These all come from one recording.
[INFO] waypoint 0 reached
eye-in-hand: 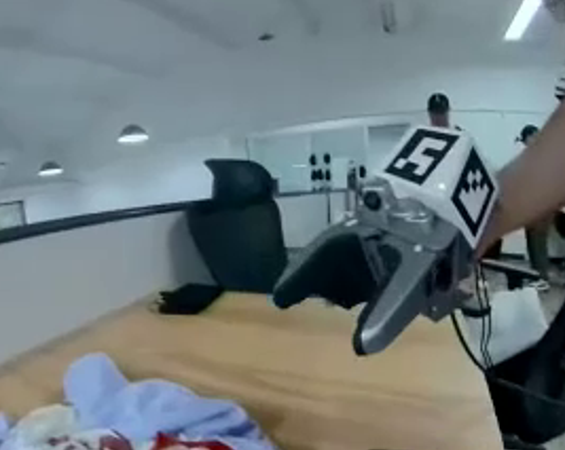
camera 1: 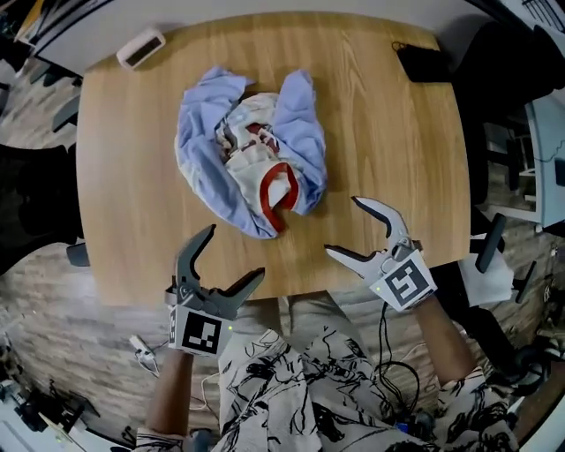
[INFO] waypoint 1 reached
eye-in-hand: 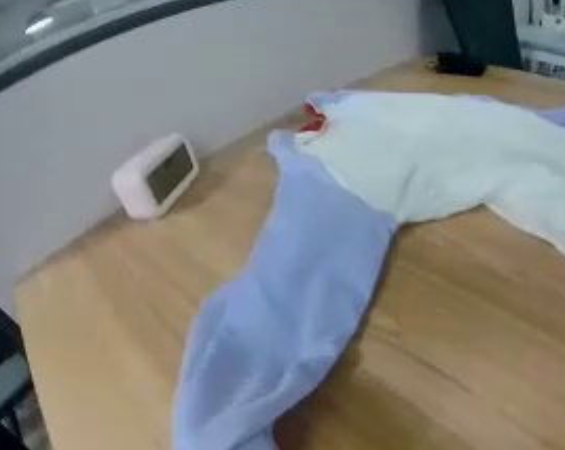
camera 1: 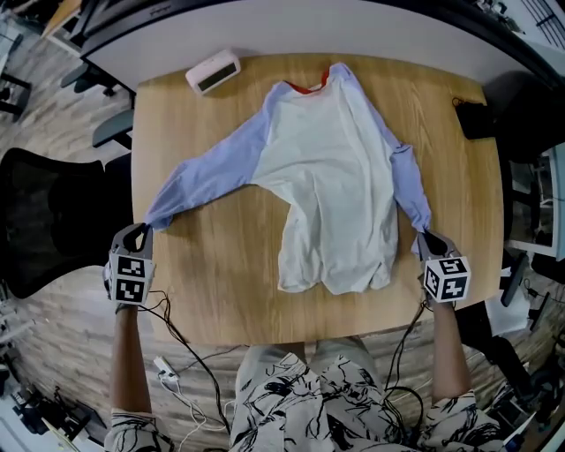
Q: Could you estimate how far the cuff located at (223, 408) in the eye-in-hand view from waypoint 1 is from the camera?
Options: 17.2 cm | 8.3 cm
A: 17.2 cm
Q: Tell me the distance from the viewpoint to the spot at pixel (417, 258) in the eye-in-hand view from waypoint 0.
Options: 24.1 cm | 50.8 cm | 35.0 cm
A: 24.1 cm
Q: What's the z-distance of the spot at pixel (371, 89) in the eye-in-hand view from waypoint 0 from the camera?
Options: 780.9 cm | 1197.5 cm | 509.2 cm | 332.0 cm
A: 509.2 cm
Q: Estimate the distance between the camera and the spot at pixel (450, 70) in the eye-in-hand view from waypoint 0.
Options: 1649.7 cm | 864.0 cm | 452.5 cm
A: 452.5 cm
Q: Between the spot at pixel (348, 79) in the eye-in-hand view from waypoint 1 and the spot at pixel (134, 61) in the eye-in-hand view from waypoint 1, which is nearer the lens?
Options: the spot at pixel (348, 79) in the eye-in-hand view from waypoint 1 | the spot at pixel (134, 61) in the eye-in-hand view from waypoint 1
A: the spot at pixel (134, 61) in the eye-in-hand view from waypoint 1
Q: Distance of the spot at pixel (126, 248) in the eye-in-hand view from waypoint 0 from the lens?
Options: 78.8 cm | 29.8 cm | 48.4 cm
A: 78.8 cm
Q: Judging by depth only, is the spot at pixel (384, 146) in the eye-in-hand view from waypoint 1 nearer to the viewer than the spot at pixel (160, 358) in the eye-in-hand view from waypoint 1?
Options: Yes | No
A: No
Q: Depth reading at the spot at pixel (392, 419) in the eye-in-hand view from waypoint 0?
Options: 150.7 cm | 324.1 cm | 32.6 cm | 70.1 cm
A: 32.6 cm
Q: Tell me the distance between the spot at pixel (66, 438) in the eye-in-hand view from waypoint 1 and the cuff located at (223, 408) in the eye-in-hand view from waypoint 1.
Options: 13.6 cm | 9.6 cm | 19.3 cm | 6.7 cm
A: 13.6 cm
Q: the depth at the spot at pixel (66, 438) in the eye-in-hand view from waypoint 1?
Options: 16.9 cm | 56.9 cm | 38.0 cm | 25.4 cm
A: 16.9 cm
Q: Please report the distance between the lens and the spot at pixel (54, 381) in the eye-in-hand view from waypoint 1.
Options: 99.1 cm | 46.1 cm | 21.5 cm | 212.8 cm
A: 21.5 cm
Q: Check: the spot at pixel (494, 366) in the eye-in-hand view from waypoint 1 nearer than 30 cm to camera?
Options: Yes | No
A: Yes
